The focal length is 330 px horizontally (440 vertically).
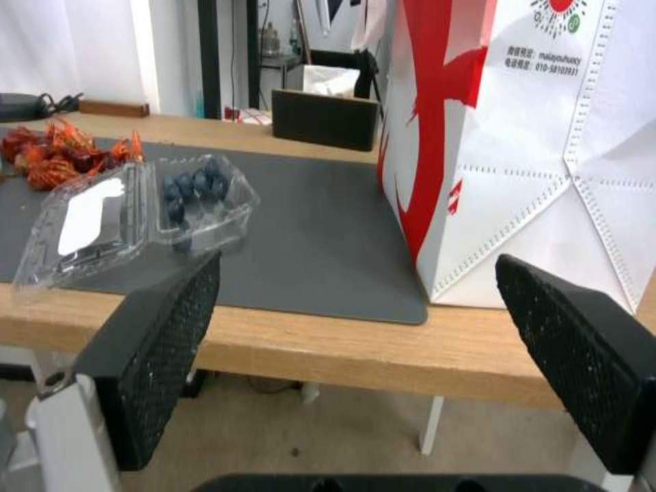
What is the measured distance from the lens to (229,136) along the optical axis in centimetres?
73.1

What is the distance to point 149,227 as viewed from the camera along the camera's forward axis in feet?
1.032

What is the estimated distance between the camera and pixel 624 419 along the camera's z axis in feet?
0.229

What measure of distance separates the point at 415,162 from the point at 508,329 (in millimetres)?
142

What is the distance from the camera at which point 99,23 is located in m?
0.757

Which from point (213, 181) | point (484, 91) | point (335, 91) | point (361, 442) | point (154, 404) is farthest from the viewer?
point (361, 442)

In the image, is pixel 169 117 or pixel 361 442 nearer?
pixel 169 117

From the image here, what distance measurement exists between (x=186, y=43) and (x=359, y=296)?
945mm

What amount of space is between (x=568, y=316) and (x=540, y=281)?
13 mm

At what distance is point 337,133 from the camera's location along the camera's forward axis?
0.721 m

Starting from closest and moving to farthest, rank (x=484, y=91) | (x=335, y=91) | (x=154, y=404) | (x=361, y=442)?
(x=154, y=404) < (x=484, y=91) < (x=335, y=91) < (x=361, y=442)

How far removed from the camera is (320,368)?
0.816ft

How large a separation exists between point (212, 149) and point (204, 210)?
261 mm

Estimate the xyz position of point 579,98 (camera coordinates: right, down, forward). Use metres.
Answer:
(0.188, -0.084, 0.244)

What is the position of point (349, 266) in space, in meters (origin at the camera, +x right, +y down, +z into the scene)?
(0.022, 0.014, 0.340)

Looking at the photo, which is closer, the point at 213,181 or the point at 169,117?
the point at 213,181

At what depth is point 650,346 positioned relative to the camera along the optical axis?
73 millimetres

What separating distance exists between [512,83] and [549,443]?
1.294 metres

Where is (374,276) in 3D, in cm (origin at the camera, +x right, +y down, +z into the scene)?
(4.6, 2.1, 33.0)

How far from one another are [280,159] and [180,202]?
261 millimetres

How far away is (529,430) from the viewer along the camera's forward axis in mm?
1200

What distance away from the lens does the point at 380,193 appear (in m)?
0.519
